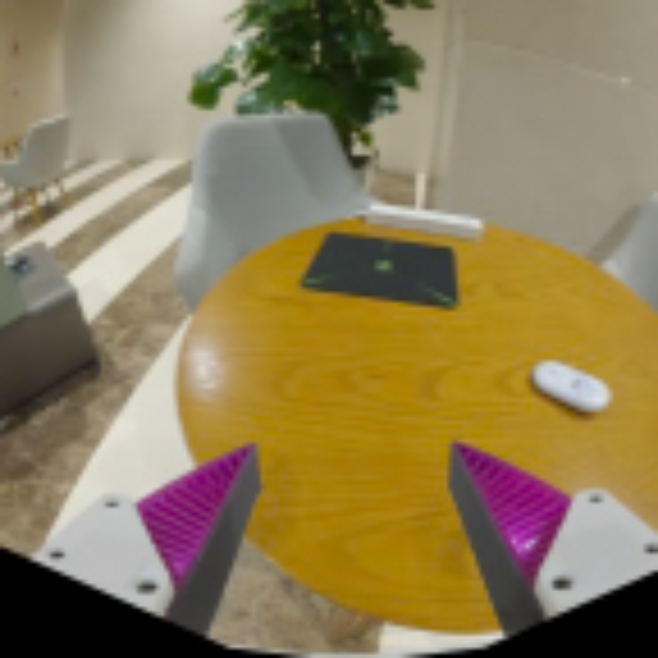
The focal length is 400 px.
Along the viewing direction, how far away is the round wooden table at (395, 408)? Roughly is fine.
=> 43 cm
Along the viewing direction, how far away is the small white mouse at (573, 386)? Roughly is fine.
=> 42 cm
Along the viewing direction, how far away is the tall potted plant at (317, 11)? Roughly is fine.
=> 123 cm
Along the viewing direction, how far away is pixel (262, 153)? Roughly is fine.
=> 125 cm
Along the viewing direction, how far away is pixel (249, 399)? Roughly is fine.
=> 44 cm
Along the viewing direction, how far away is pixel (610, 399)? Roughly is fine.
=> 43 cm
